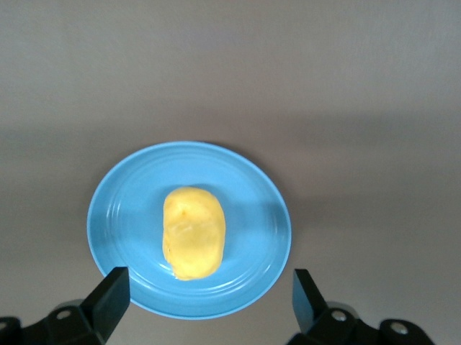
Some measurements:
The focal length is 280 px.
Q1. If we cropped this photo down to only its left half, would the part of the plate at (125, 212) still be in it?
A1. yes

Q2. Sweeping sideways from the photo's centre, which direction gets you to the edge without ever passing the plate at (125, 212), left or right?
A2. right

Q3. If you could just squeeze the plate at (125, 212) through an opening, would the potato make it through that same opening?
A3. yes

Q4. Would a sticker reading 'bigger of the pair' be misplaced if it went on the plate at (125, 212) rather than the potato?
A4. no

